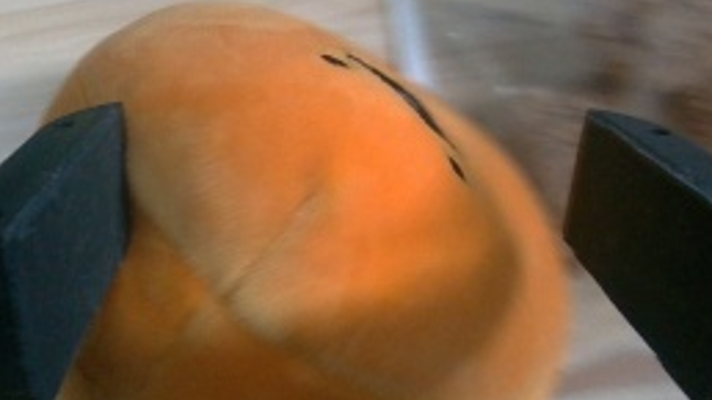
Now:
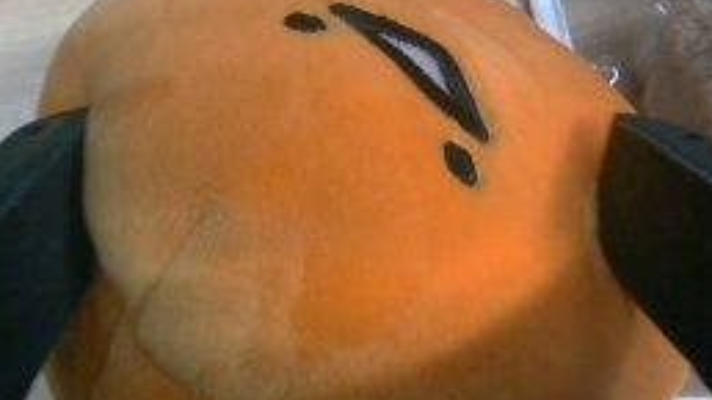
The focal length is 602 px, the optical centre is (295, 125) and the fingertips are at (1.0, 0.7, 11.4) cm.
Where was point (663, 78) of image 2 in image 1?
[509, 145]
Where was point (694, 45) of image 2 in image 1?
[526, 122]
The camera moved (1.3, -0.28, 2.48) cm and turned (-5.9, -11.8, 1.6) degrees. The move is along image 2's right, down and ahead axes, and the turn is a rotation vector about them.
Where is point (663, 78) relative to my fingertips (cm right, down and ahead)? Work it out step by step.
Same point in image 1: (509, 145)
Lens distortion: small
Without the rotation = (509, 145) rotated by (5.9, 11.8, -1.6) degrees = (663, 73)
Shift in y = 73 - 78 = -5 px, too small to triangulate
Estimated depth ≈ 19.1 cm
Right of the camera = (x - centre x) · depth / focal length = (663 - 295) · 19.1 / 602 = 11.7 cm
Down from the camera = (y - centre y) · depth / focal length = (78 - 125) · 19.1 / 602 = -1.5 cm
From the fingertips = (right, down, depth) - fingertips = (11.7, -1.5, 19.1) - (1.0, 0.7, 11.4) = (10.7, -2.2, 7.7) cm
Is that point where the fingertips would close? no
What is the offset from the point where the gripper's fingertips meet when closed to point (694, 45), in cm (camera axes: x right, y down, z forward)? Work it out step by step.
Same point in image 1: (526, 122)
Lens distortion: small
Without the rotation = (526, 122) rotated by (5.9, 11.8, -1.6) degrees = (684, 47)
Shift in x = 684 - 694 = -10 px
Pixels from centre = 684 - 295 = 389 px
Depth = (focal length · move right - pixels from centre · move ahead) / shift = (602 · 1.3 - 389 · 2.48) / (-10) = (782.6 - 964.72) / (-10) = -182.12 / (-10) = 18.2 cm
Right of the camera = (x - centre x) · depth / focal length = (694 - 295) · 18.2 / 602 = 12.1 cm
Down from the camera = (y - centre y) · depth / focal length = (45 - 125) · 18.2 / 602 = -2.4 cm
From the fingertips = (right, down, depth) - fingertips = (12.1, -2.4, 18.2) - (1.0, 0.7, 11.4) = (11.1, -3.1, 6.8) cm
Is that point where the fingertips would close? no
